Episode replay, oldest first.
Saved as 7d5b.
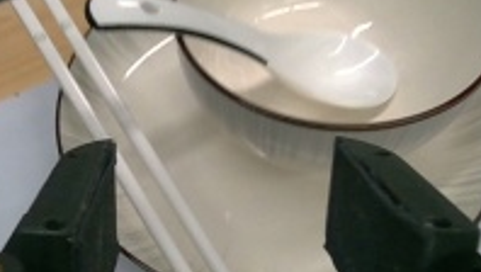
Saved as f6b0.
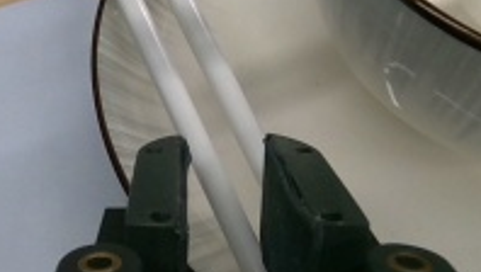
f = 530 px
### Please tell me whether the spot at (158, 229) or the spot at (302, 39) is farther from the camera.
the spot at (302, 39)

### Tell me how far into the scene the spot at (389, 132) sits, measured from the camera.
roughly 6.1 in

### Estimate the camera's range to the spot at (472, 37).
roughly 3.5 in

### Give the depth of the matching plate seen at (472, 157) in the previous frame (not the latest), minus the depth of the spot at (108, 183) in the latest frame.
2.5 in

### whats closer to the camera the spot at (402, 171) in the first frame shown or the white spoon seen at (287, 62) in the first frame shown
the spot at (402, 171) in the first frame shown

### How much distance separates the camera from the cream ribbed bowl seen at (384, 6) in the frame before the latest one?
roughly 9.1 in

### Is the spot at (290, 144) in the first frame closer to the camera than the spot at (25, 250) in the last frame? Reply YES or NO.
NO

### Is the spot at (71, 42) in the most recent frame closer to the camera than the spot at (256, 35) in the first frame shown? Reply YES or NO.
YES

